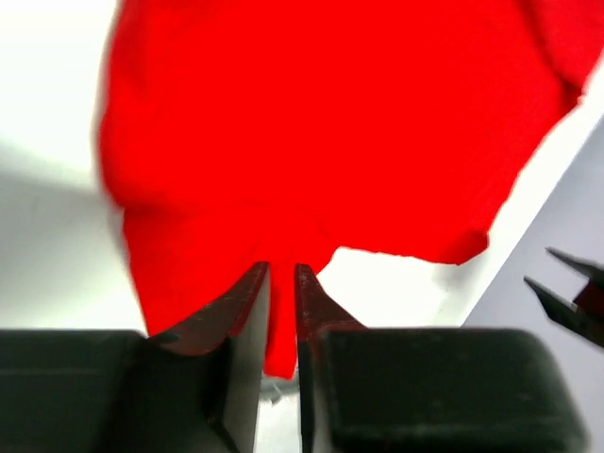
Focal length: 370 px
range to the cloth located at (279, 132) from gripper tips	10cm
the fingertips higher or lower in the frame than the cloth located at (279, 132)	lower
